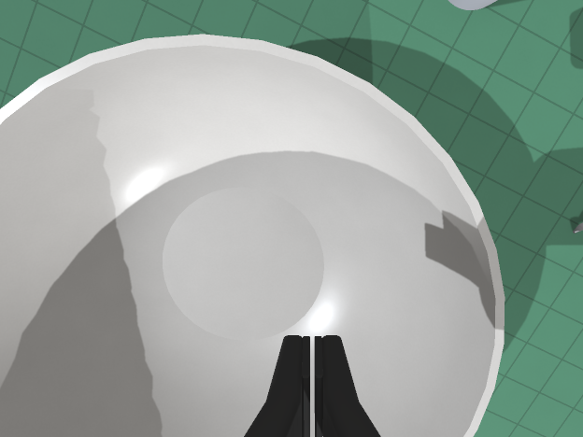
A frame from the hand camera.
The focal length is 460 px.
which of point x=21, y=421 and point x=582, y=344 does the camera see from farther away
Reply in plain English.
Measured from the camera, the farther of point x=21, y=421 and point x=582, y=344 is point x=582, y=344.

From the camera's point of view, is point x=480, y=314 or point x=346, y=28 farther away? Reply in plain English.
Of point x=346, y=28 and point x=480, y=314, the one farther from the camera is point x=346, y=28.

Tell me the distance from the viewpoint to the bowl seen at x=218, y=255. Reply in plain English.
Along the camera's viewing axis, the bowl seen at x=218, y=255 is 22.1 centimeters out.

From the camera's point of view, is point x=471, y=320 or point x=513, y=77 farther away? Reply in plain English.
For point x=513, y=77 versus point x=471, y=320, the deeper object is point x=513, y=77.

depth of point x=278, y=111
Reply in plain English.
The camera sees point x=278, y=111 at a depth of 17.7 centimeters.

